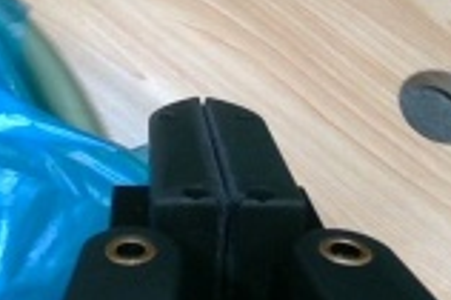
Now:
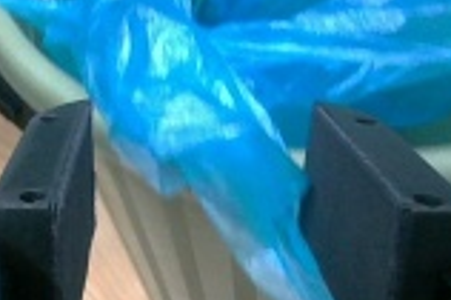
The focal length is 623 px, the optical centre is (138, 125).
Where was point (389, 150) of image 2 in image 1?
on the gripper
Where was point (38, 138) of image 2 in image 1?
on the gripper
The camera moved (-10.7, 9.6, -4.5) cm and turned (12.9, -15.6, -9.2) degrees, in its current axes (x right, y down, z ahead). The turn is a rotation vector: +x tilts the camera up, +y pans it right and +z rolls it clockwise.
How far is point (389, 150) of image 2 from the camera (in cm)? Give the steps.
Match in image 1: it moves with the camera, so can't triangulate
Estimated depth ~ 8.7 cm
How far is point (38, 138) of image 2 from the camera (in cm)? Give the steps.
Match in image 1: it moves with the camera, so can't triangulate
Estimated depth ~ 8.9 cm
